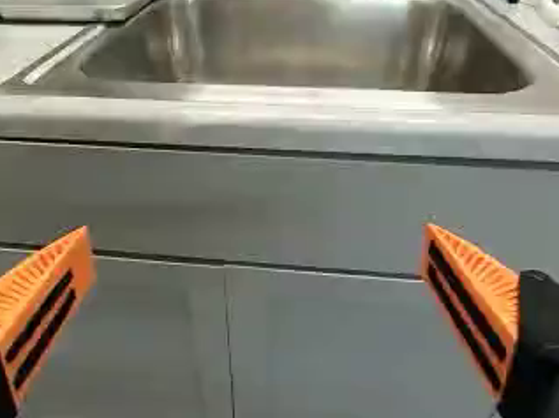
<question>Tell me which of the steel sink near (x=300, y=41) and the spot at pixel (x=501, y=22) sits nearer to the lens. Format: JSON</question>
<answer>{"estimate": "spot at pixel (x=501, y=22)"}</answer>
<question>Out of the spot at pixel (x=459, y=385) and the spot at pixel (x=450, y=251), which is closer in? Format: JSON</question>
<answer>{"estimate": "spot at pixel (x=450, y=251)"}</answer>
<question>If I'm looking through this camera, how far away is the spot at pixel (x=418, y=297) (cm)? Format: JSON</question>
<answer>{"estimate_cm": 48.0}</answer>
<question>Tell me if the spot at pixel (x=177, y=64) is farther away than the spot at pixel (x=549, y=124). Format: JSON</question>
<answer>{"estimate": true}</answer>
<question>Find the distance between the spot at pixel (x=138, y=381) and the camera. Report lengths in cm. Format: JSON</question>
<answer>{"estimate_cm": 61.8}</answer>
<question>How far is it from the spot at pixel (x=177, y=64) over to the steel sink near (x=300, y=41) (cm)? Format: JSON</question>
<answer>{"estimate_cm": 22.7}</answer>
